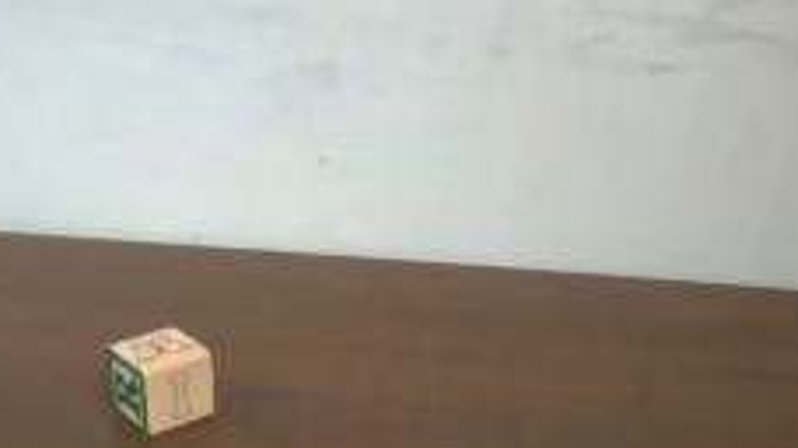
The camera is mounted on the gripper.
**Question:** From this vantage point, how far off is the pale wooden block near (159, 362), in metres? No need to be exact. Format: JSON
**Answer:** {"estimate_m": 0.45}

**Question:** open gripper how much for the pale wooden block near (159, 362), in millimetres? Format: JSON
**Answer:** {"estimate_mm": 39}

